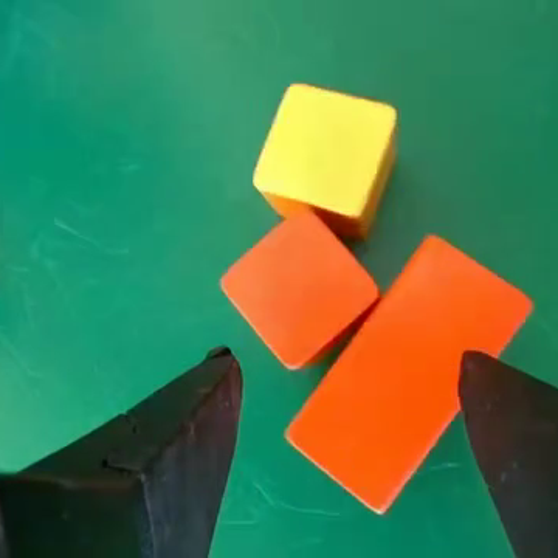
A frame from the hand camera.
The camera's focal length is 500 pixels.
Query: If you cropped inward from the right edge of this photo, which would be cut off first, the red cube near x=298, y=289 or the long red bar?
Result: the long red bar
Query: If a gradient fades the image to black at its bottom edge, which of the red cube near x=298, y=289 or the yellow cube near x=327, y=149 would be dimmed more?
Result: the red cube
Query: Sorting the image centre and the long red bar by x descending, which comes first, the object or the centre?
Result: the object
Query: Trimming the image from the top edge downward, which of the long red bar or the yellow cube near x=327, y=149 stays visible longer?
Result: the long red bar
